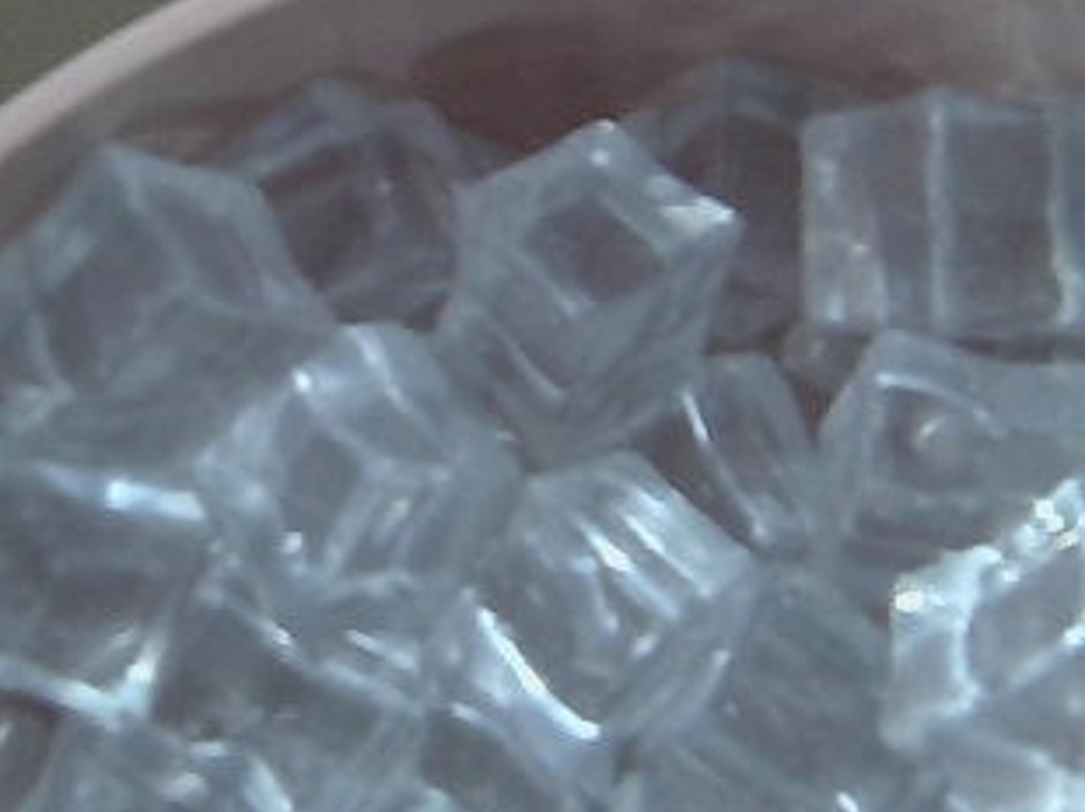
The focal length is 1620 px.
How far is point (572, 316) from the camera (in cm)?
15.8
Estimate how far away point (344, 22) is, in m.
0.154
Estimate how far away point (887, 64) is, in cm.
16.3
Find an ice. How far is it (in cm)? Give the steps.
Pixel: (967, 215)
Endpoints: (971, 96), (971, 334)
Span in pixels = 334 - 96 = 238 px
Real span ≈ 2.3 cm
Distance = focal length * real span / span in pixels = 1620 * 2.3 / 238 = 15.7 cm
